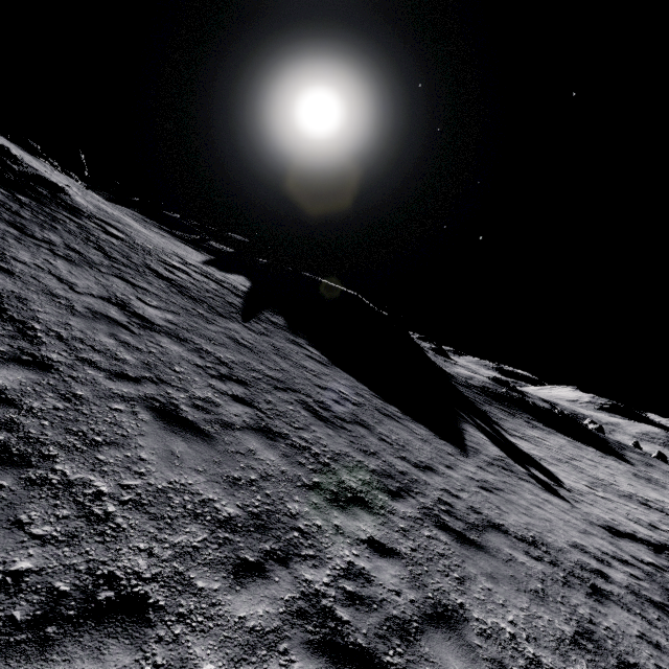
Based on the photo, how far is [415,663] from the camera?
3686 mm

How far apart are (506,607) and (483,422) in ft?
59.4

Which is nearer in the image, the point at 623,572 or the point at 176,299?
the point at 623,572

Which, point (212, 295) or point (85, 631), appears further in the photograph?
point (212, 295)

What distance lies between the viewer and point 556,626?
542 cm

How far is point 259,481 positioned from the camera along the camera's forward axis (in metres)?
5.35

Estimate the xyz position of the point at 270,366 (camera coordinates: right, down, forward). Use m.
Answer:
(-2.09, 1.04, 10.88)

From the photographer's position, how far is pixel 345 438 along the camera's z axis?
28.2ft

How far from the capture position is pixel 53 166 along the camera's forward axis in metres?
26.2

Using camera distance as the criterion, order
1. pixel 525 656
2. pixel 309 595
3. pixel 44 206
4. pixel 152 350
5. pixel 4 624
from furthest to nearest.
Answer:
1. pixel 44 206
2. pixel 152 350
3. pixel 525 656
4. pixel 309 595
5. pixel 4 624

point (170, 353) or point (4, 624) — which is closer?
point (4, 624)

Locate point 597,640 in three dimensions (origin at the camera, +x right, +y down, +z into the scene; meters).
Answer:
(4.38, 5.10, 5.58)

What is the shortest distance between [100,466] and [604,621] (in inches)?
353

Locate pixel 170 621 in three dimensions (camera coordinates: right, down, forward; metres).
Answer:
(-1.46, 2.56, 2.99)

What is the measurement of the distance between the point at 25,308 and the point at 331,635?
7.71 metres

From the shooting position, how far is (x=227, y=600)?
339cm

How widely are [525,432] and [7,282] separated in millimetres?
31843

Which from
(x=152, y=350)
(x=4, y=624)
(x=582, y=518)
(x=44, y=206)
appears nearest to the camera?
(x=4, y=624)

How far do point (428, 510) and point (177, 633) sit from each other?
555 centimetres

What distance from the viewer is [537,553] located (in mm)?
7594

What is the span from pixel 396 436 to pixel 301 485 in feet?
18.5

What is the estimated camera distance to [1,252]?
847 centimetres

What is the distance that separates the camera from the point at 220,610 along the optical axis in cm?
327
